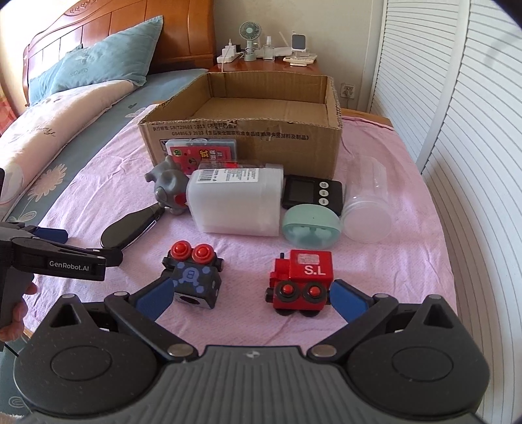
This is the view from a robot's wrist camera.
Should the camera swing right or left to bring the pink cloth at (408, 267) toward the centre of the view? right
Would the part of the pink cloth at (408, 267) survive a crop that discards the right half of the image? no
